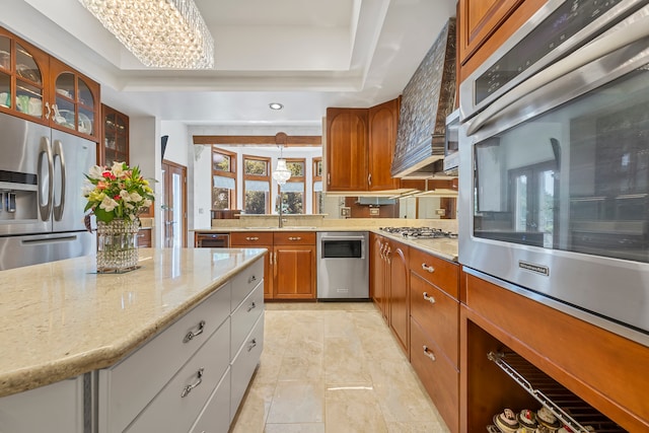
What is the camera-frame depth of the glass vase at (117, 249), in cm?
116.0
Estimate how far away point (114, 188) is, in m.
1.161
